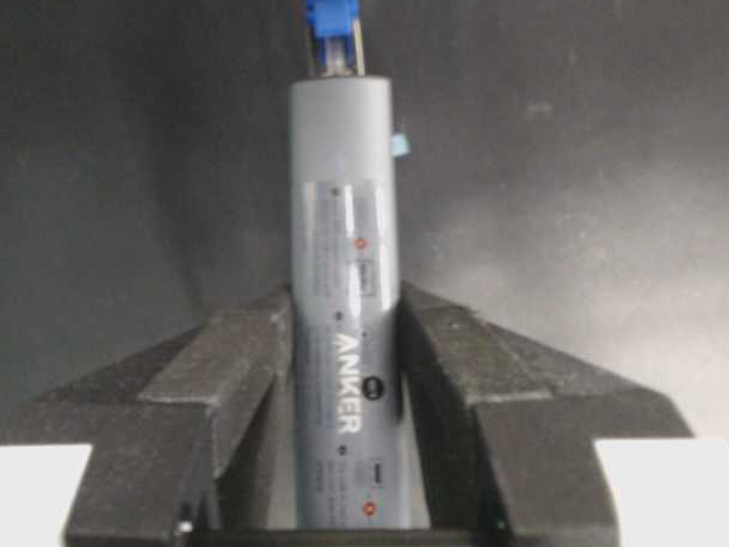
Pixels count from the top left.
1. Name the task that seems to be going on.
Gripping a grey electronic device
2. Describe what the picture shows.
Two black gripper fingers sit on either side of a long grey Anker device with a blue and metallic piece at its far end, above a dark surface.
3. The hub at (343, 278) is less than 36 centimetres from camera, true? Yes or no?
Yes
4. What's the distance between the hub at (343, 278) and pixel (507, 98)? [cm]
13.0
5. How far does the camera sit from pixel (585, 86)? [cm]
24.9
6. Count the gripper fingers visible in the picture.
Two
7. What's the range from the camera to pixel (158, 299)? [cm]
26.7
